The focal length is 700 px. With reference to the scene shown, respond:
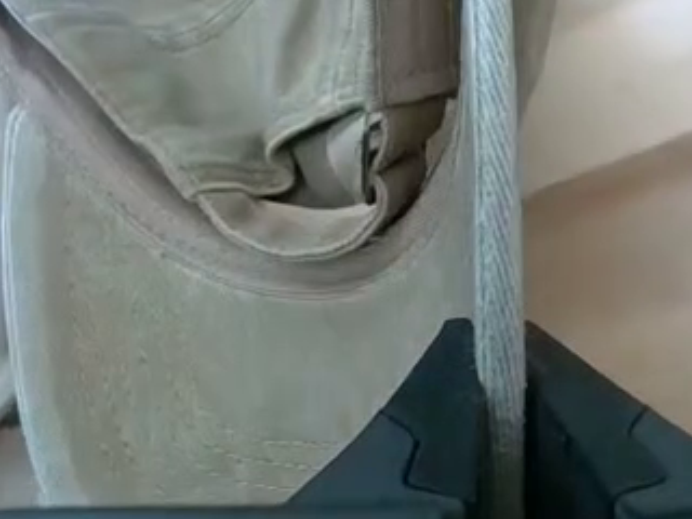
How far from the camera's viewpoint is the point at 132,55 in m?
0.223

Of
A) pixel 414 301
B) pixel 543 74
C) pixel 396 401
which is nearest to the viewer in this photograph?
pixel 396 401

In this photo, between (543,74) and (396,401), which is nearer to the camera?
(396,401)

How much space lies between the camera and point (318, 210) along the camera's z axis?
202 mm

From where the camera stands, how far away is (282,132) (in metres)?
0.204

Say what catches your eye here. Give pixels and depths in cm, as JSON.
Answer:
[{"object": "crown", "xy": [161, 305], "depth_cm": 21.6}]

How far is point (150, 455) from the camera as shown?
21.0cm

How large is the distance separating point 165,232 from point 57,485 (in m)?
0.077

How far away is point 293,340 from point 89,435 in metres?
0.067

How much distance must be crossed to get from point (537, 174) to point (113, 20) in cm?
13.9

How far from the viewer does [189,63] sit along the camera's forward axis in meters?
0.223

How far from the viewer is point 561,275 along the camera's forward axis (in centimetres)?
19.4

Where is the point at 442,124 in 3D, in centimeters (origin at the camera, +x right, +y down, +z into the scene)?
(2.5, -3.5, 18.2)

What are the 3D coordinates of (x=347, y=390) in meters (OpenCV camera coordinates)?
(0.001, 0.034, 0.189)

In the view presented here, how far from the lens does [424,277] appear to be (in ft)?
0.583

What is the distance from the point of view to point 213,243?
0.210 meters

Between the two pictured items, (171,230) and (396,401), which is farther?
(171,230)

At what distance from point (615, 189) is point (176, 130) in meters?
0.129
